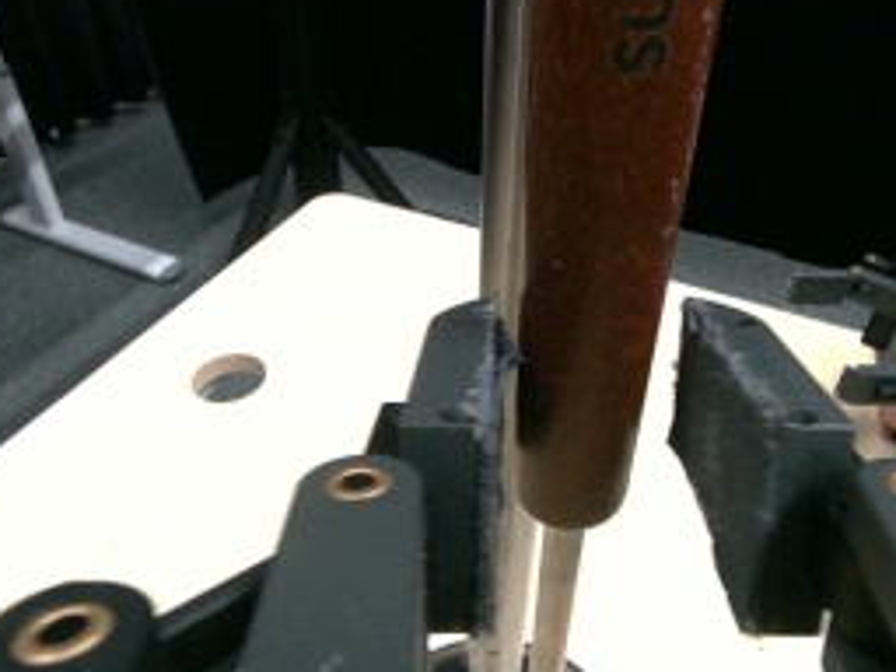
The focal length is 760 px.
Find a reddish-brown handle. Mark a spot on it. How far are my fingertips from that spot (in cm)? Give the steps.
Where the fingertips would meet: pixel (590, 365), depth ~ 11.4 cm
Reddish-brown handle: pixel (614, 131), depth ~ 7.6 cm
Ahead = object depth - fingertip depth = 7.6 - 11.4 = -3.8 cm
Right of the fingertips ~ -0.1 cm
Down from the fingertips ~ -2.6 cm
Distance = sqrt(ahead**2 + right**2 + down**2) = sqrt((-3.8)**2 + (-0.1)**2 + (-2.6)**2) = 4.6 cm
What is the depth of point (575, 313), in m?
0.088
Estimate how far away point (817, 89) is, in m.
1.381
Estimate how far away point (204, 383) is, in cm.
53.0
